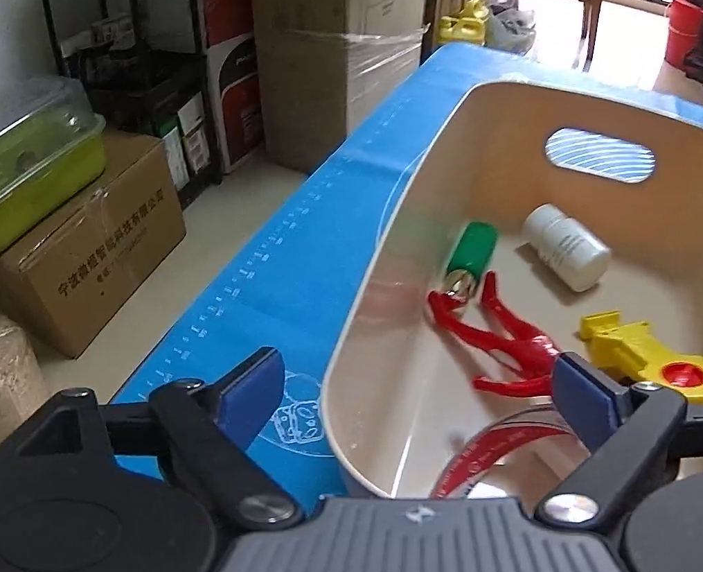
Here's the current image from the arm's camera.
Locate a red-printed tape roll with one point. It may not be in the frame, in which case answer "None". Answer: (490, 458)
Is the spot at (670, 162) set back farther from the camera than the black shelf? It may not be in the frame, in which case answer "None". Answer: Nope.
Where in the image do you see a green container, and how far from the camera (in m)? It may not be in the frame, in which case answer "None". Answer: (15, 169), 0.72m
